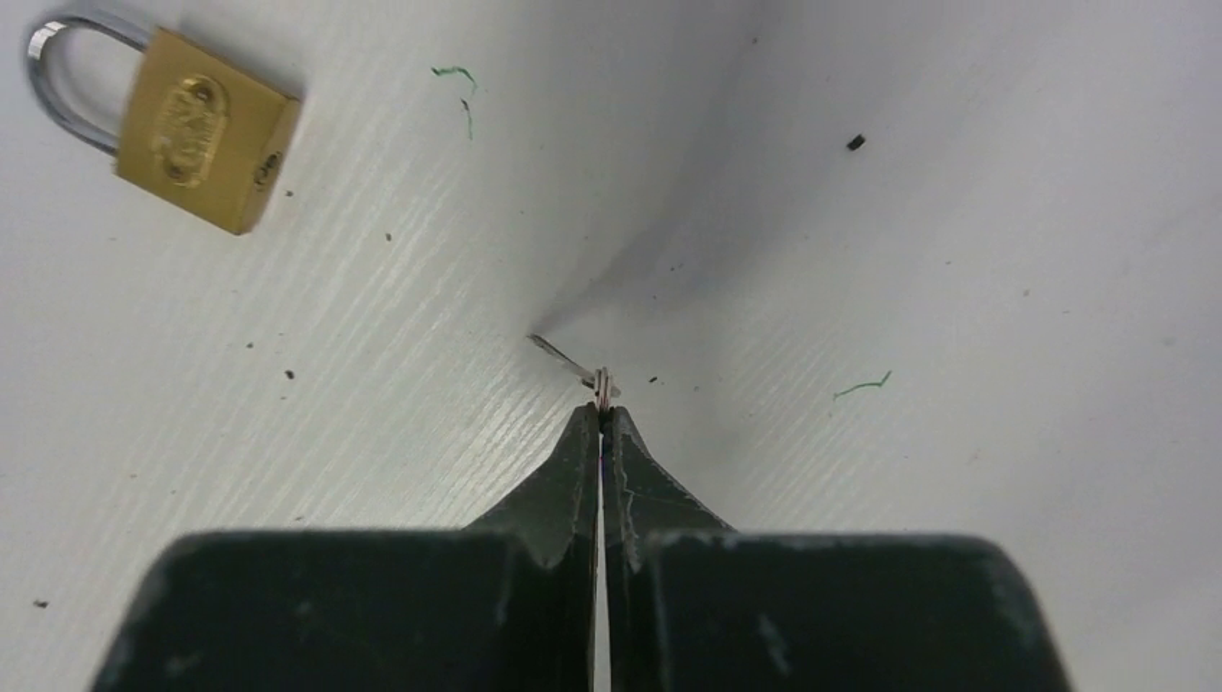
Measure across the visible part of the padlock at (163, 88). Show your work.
Actual size ~ 3.6 cm
Edges: (119, 174), (189, 40)
Apparent size = sqrt((189 - 119)**2 + (174 - 40)**2) = 151 px
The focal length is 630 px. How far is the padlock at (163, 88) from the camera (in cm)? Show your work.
Distance from the camera = focal length * actual size / apparent size = 630 * 3.6 / 151 = 15.0 cm
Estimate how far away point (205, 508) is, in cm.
18.8
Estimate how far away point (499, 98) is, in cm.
15.1
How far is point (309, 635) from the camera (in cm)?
3.1
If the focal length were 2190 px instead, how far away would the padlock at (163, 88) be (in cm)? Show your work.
Distance from the camera = focal length * actual size / apparent size = 2190 * 3.6 / 151 = 52.2 cm
